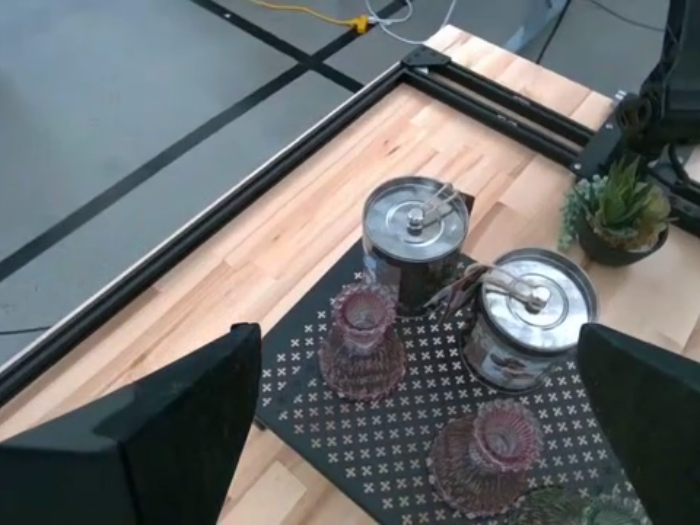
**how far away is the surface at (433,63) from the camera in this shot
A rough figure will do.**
76 cm

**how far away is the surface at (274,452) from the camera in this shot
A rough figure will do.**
47 cm

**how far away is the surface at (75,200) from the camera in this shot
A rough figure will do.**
178 cm

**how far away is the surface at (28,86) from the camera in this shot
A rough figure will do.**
213 cm

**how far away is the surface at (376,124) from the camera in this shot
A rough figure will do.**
72 cm

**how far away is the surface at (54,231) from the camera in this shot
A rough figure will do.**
171 cm

